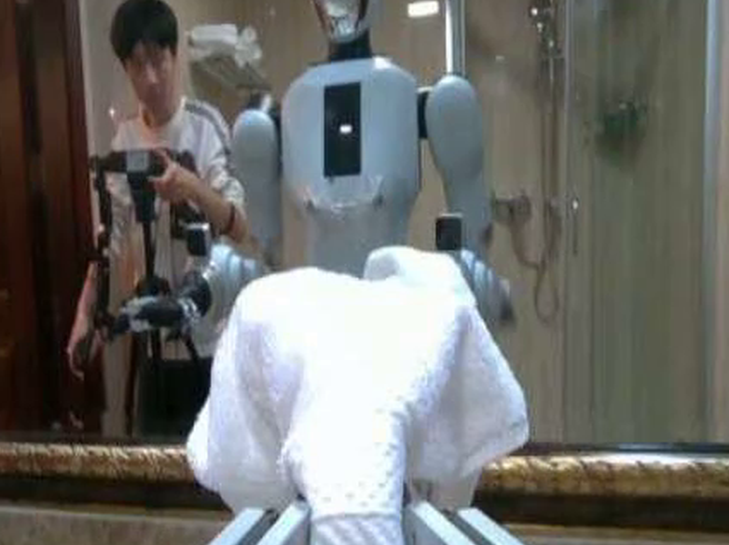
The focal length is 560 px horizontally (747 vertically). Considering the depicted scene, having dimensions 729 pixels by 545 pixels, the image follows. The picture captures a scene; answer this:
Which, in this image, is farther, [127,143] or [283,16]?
[283,16]

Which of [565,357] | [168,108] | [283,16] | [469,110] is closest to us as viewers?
[469,110]

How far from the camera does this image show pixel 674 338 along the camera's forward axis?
217.2 cm

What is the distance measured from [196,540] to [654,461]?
1.209ft

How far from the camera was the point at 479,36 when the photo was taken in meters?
2.332

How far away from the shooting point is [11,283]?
1885mm

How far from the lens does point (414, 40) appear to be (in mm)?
2722

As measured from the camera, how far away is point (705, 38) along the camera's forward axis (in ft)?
6.480

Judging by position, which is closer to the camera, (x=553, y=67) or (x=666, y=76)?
(x=553, y=67)

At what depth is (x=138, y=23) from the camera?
1.577 metres

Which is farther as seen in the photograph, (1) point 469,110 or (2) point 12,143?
(2) point 12,143

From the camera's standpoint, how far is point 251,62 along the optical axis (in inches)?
91.09

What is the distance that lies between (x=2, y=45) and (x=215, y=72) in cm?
80.7

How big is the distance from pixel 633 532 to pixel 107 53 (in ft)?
6.632

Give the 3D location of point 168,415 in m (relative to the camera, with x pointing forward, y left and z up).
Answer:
(1.688, 0.622, -0.341)

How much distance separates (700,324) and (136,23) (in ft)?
6.581

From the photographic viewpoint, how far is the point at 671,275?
86.01 inches

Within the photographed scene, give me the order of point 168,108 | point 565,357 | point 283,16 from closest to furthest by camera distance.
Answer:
point 168,108, point 565,357, point 283,16

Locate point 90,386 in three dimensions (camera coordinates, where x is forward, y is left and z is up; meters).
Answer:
(1.944, 1.017, -0.316)

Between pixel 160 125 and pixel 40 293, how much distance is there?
67.3 centimetres

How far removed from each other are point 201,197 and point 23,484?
1092 millimetres

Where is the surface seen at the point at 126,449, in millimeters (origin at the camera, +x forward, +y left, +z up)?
(458, 208, -116)

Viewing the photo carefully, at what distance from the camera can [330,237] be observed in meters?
1.075
